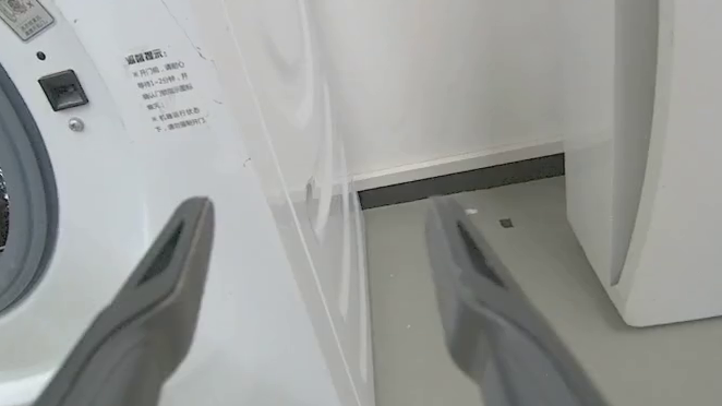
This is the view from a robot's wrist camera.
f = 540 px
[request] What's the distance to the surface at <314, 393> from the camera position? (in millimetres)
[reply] Approx. 428 millimetres
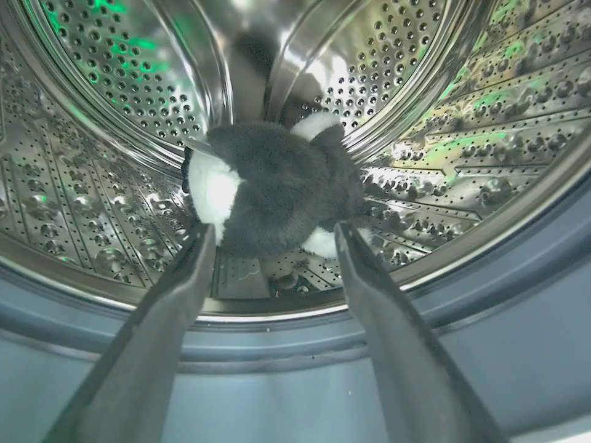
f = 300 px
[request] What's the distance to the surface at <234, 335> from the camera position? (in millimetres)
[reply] Approx. 181 millimetres
